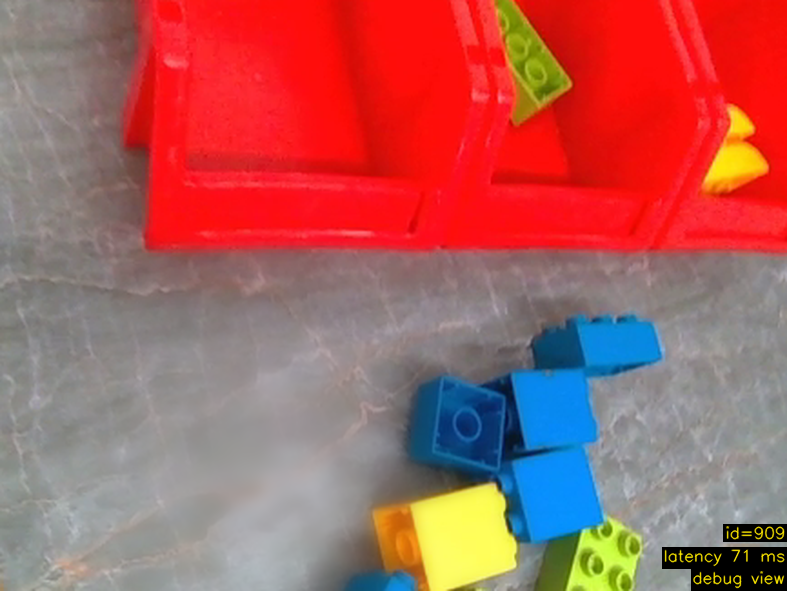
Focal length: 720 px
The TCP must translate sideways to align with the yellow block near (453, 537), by 3.9 cm to the right.
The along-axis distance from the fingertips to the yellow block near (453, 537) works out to 12.9 cm.
